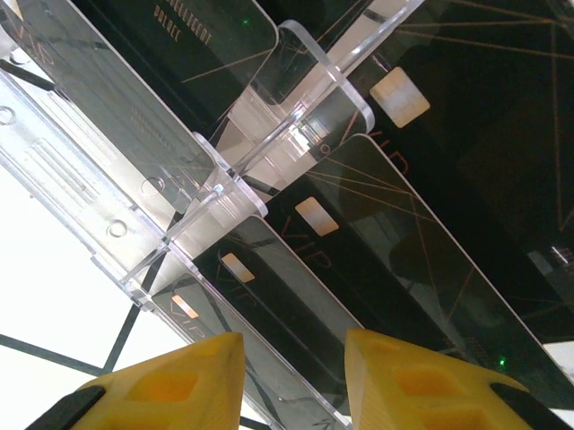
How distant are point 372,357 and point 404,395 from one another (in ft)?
0.042

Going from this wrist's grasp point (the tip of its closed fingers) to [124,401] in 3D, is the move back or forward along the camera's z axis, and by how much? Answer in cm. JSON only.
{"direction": "back", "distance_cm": 3.3}

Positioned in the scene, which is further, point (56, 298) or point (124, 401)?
point (56, 298)

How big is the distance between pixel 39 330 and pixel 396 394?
0.146 meters

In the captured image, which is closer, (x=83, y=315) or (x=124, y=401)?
(x=124, y=401)

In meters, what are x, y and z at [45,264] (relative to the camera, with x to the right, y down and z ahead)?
(-0.098, 0.019, 0.143)

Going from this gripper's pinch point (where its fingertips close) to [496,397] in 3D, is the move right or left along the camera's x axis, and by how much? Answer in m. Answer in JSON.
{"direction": "right", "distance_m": 0.033}

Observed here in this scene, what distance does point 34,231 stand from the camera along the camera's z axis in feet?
0.466

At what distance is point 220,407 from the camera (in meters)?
0.066

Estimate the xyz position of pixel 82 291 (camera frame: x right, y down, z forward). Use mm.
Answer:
(-84, 30, 146)

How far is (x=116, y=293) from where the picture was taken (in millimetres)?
148

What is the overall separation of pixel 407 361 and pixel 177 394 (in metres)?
0.048

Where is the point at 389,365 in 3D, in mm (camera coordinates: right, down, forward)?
(20, 29, 70)

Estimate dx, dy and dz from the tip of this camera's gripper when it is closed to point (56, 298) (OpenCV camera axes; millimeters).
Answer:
(-97, -2, 51)

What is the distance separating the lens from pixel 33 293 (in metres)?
0.142

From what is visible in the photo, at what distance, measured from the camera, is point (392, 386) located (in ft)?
0.206

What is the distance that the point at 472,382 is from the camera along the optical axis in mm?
63

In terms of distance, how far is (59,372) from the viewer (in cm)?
14.4

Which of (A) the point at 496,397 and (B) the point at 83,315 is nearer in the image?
(A) the point at 496,397

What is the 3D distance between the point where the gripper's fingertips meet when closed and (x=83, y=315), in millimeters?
101

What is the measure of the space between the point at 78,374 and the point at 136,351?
24mm

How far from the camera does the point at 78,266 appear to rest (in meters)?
0.145

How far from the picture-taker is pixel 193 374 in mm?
70

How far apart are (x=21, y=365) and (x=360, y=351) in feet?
0.465
